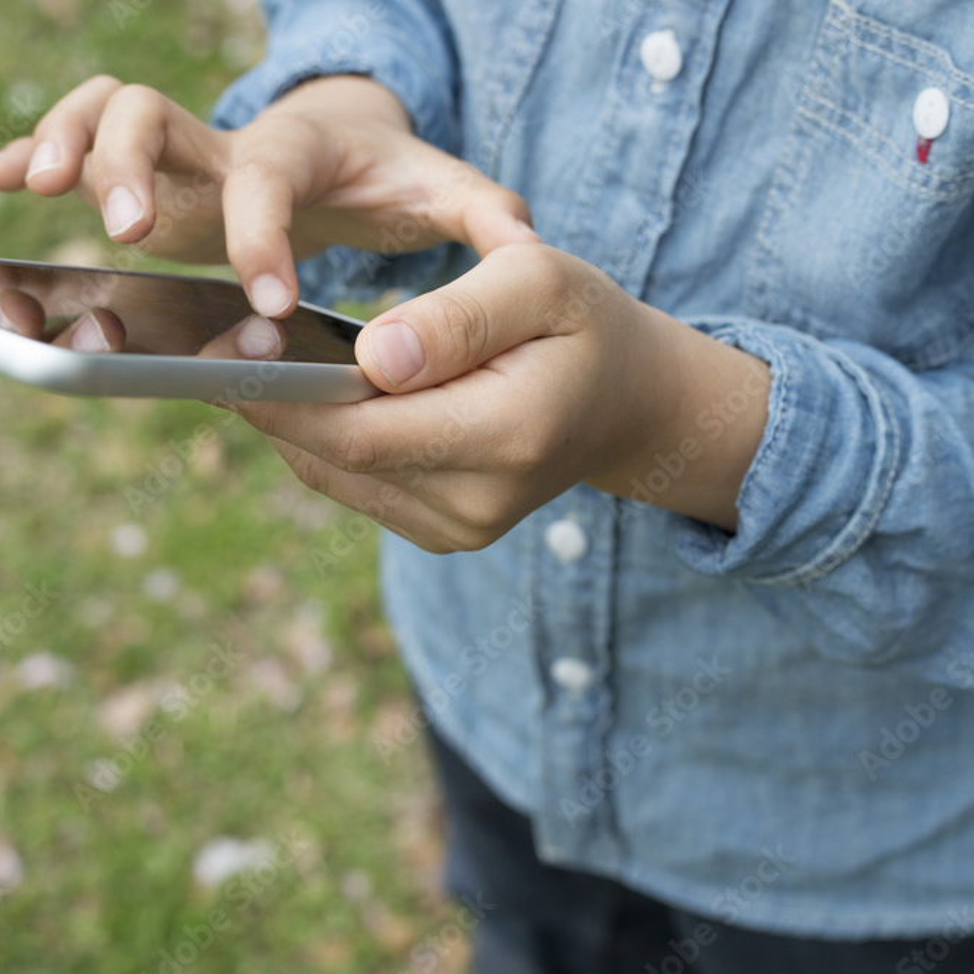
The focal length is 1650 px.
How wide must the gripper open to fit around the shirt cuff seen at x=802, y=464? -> 2.8 inches.
